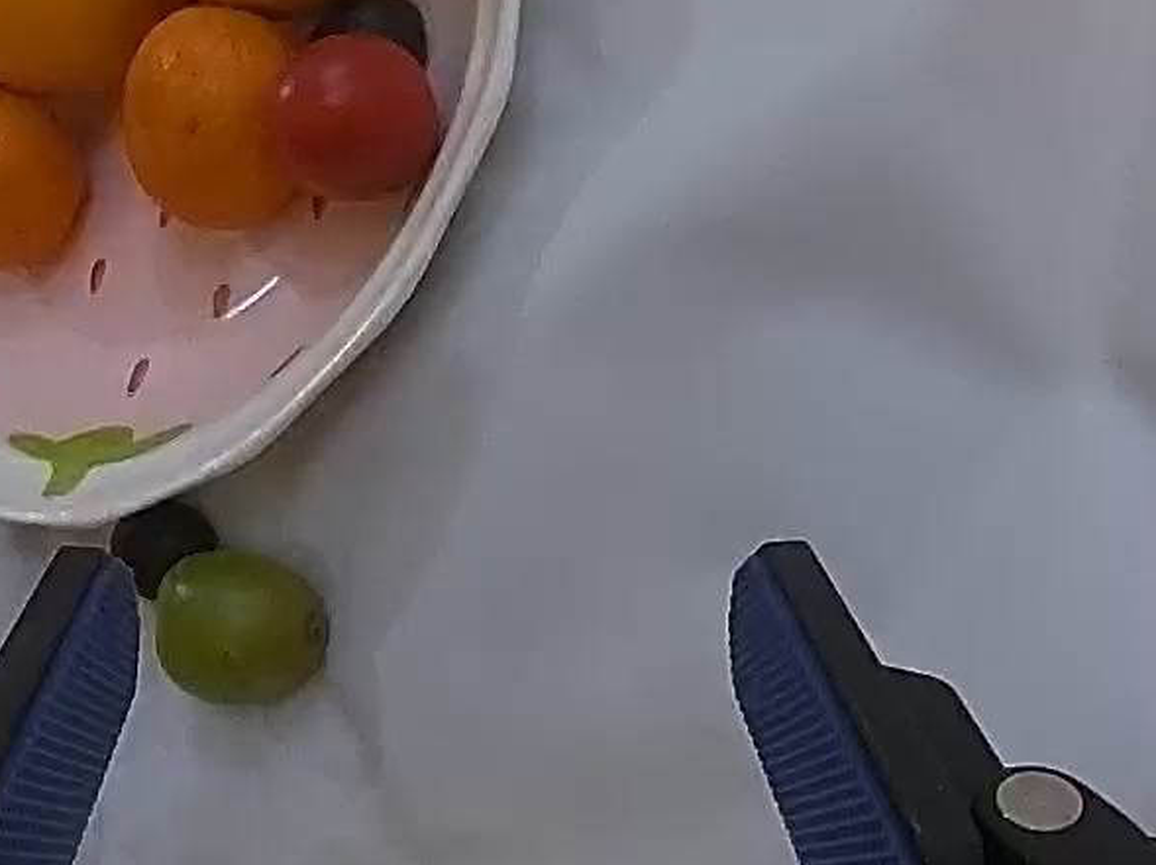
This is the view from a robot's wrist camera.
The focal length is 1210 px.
Q: Which is closer to the camera if you compare the plate and the green fruit near (236, 624)? Answer in JSON.
A: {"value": "green fruit"}
Q: Is the breadth of the red fruit near (356, 112) smaller than 1.5 cm? Answer in JSON.
A: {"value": false}
Q: Along the viewing direction, how far away is the red fruit near (356, 112), in cm? Round it. Answer in JSON.
A: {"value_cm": 21}
